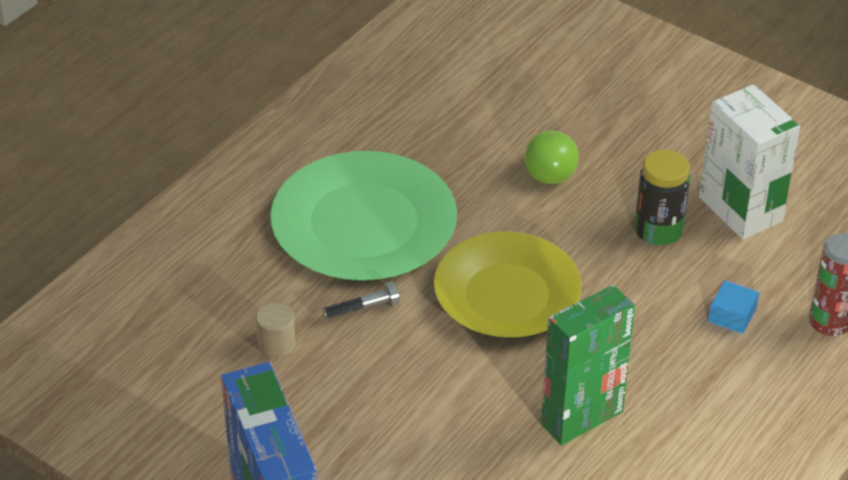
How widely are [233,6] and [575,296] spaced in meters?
1.75

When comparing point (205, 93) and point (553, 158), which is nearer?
point (553, 158)

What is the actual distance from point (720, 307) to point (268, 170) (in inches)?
25.13

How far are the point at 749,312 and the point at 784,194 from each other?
0.654 feet

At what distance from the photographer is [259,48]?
3979mm

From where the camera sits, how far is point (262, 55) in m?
3.96

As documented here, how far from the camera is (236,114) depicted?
12.591ft

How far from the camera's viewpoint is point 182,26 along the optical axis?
4.03m

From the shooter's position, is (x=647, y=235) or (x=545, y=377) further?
(x=647, y=235)

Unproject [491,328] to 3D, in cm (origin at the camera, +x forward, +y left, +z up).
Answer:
(248.0, -8.3, -10.9)

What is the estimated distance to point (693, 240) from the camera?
261.2 centimetres

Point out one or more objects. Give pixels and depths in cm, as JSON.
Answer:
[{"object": "box", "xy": [748, 161], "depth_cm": 253.0}, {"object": "plate", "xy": [506, 283], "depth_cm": 254.9}]

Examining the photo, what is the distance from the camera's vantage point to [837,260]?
240.1cm

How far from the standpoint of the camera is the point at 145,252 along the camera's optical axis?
101.99 inches

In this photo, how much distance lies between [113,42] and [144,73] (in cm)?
11.8

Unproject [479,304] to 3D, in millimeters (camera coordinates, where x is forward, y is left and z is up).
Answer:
(2523, -69, -81)

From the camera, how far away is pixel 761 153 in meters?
2.51

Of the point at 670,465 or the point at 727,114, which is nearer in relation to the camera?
the point at 670,465
